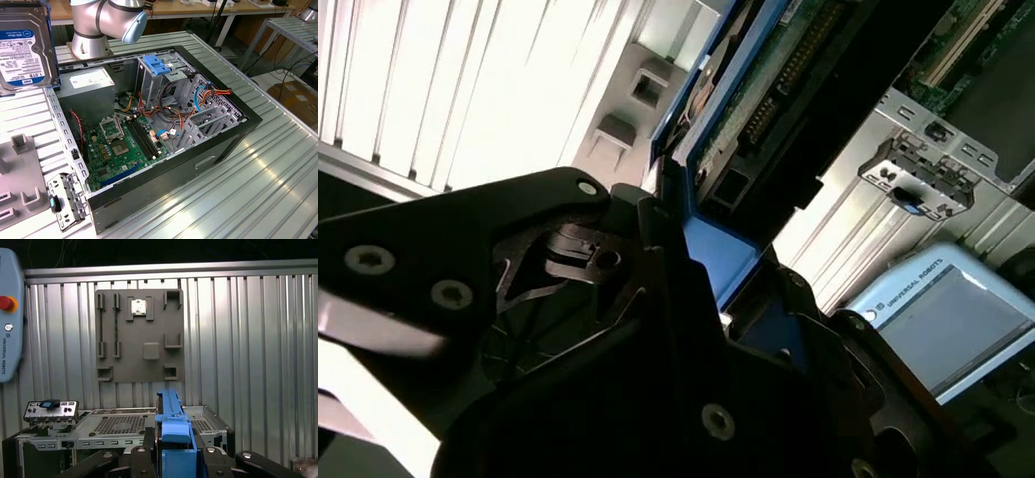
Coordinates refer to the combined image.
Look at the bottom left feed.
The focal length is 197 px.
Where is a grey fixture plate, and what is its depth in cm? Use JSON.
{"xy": [139, 333], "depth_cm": 45.7}
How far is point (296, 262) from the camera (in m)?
0.466
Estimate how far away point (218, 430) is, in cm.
31.2
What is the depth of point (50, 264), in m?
1.284
